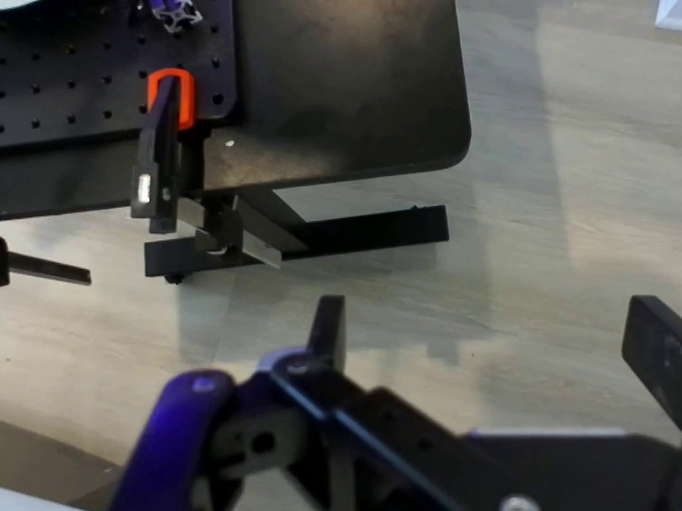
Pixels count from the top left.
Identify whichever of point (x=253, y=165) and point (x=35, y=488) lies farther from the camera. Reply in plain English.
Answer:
Looks like point (x=35, y=488).
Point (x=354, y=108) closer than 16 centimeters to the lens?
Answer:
No.
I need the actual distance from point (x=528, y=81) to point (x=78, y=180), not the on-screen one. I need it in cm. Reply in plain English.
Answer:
Looks like 99.8 centimeters.
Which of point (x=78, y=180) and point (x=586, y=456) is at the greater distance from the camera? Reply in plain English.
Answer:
Point (x=78, y=180), I'd say.
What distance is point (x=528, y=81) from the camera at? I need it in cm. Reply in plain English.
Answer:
Somewhere near 111.0 centimeters.
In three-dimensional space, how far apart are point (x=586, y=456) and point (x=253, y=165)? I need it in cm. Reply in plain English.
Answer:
Roughly 30.1 centimeters in a straight line.
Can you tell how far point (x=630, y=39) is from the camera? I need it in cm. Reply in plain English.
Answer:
109.2 centimeters from the camera.
